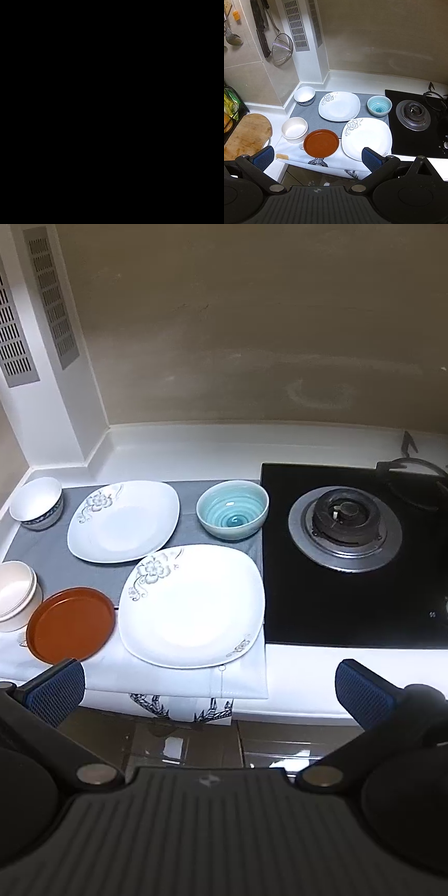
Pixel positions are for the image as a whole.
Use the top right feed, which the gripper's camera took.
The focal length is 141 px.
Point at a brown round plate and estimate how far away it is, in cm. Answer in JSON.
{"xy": [321, 143], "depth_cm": 58.3}
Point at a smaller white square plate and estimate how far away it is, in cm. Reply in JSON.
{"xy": [339, 105], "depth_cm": 71.4}
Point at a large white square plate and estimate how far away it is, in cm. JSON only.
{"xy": [367, 137], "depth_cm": 56.9}
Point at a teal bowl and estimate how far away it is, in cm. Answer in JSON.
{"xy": [379, 105], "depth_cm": 66.1}
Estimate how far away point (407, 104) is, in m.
0.600
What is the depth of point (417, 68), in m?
0.643
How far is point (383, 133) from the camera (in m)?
0.548
